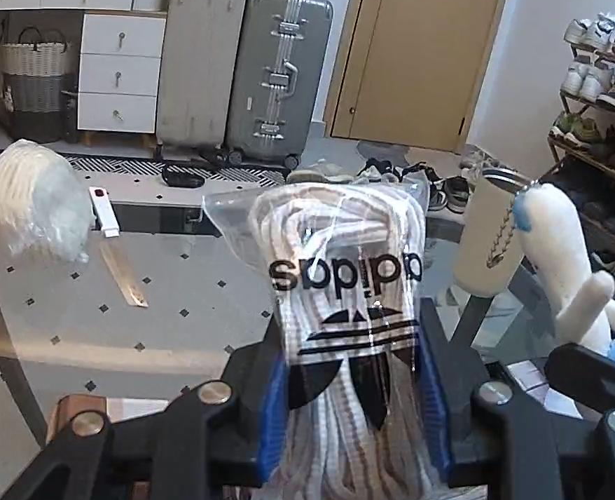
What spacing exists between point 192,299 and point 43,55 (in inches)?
62.65

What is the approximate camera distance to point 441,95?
231.7 cm

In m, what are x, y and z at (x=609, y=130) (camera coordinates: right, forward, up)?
(1.201, 1.361, 0.452)

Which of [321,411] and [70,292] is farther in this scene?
[70,292]

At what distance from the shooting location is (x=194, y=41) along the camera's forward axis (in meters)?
1.448

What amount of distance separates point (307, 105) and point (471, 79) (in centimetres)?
122.4

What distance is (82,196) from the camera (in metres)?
0.394

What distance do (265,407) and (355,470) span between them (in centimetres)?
3.4

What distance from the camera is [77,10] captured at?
1320 millimetres

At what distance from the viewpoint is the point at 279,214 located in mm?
112

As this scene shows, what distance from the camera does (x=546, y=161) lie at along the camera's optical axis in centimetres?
191.3

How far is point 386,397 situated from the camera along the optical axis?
10.0 cm

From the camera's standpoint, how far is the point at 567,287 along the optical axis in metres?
0.127

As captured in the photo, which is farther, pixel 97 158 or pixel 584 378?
pixel 97 158

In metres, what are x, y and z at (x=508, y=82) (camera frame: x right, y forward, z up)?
(1.150, 2.154, 0.952)

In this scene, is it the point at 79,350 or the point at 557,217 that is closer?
the point at 557,217

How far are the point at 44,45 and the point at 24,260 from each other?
1522 millimetres
